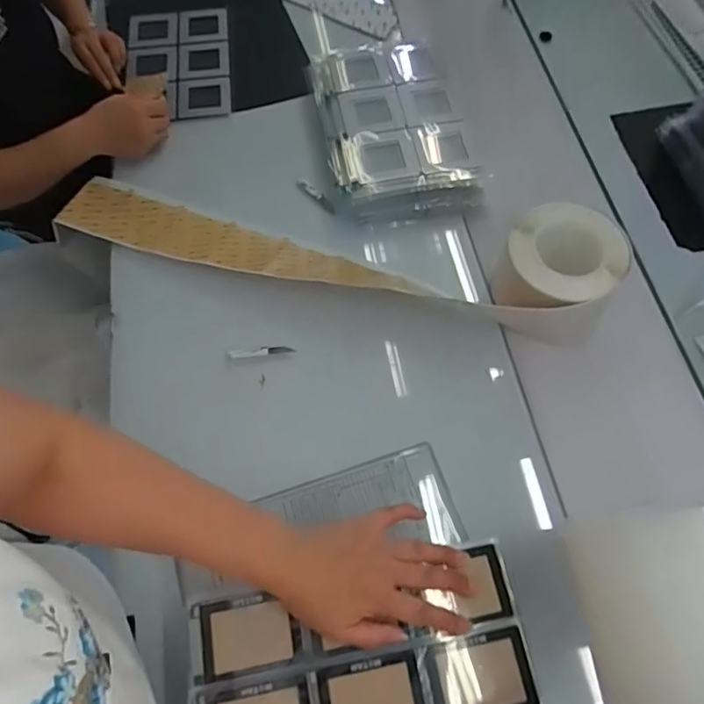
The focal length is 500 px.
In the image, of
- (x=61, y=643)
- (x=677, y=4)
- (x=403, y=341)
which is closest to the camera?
(x=61, y=643)

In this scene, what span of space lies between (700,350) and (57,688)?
0.717m

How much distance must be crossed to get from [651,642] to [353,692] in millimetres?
274

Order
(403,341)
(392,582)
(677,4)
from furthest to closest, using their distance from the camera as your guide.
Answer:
1. (677,4)
2. (403,341)
3. (392,582)

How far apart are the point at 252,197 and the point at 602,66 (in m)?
0.725

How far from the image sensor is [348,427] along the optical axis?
61.2 centimetres

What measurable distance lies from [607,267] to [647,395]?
0.867 feet

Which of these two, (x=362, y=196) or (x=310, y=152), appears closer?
(x=362, y=196)

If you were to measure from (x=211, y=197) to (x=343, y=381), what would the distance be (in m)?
0.550

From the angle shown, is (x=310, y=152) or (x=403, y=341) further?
(x=310, y=152)

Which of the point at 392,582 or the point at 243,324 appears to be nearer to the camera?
the point at 392,582

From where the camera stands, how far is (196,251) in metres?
0.689

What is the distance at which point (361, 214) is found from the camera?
70.6 cm

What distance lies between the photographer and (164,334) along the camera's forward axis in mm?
658

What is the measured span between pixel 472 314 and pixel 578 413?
30.3cm

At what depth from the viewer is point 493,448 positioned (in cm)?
62.3

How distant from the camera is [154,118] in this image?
2.419ft

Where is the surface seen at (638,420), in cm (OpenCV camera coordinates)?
(42.0, 10.0, 72.9)

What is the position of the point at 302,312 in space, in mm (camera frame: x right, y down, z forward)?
(-62, -50, 627)

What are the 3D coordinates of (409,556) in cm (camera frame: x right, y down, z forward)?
(5.1, 18.1, 44.0)

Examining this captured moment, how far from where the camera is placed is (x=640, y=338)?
2.333 ft

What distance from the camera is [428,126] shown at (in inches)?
27.69

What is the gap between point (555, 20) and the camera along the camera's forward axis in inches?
36.72
